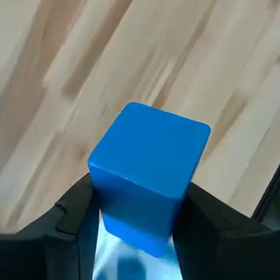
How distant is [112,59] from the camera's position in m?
0.306

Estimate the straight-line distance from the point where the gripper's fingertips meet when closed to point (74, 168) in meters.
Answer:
0.210

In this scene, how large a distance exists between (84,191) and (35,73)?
23.8 centimetres

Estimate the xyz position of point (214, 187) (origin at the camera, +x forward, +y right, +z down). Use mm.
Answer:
(378, 105, 68)

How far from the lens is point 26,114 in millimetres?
278

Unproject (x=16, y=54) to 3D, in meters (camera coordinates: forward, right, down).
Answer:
(0.267, -0.139, -0.096)

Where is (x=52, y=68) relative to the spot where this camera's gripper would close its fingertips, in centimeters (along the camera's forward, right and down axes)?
(17.3, -9.9, -10.4)

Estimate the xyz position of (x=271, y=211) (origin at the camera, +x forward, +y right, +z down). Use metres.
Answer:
(0.419, 0.205, 0.113)

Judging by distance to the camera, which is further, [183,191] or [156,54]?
[156,54]

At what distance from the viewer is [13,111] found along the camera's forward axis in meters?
0.273

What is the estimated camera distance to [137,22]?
31.2cm

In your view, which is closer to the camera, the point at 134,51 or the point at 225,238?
the point at 225,238

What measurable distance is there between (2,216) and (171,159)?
11.06 inches

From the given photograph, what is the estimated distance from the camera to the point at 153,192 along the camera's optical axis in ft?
0.233

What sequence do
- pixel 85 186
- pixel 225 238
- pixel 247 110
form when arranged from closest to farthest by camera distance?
pixel 225 238 → pixel 85 186 → pixel 247 110

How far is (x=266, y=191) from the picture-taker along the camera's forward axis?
41.1cm

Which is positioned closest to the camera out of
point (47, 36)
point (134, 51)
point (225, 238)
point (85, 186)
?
point (225, 238)

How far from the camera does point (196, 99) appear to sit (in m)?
0.351

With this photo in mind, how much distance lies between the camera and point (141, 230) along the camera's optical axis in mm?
91

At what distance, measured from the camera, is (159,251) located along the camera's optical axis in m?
0.100

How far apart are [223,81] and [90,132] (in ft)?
0.646

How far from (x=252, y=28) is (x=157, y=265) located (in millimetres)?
355

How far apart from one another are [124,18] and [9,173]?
23.2 cm

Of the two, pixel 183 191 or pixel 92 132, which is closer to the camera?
pixel 183 191

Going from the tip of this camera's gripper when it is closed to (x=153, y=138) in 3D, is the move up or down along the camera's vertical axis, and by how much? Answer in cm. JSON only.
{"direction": "up", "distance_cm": 2.1}

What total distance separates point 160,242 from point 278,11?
1.335 ft

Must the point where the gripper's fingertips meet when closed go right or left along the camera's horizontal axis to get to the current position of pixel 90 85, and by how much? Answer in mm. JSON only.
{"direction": "left", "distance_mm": 57}
